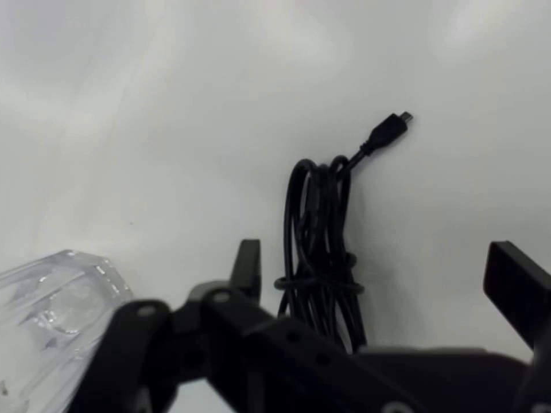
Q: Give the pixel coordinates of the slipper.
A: no slipper in view
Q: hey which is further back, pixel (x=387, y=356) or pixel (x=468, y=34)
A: pixel (x=468, y=34)
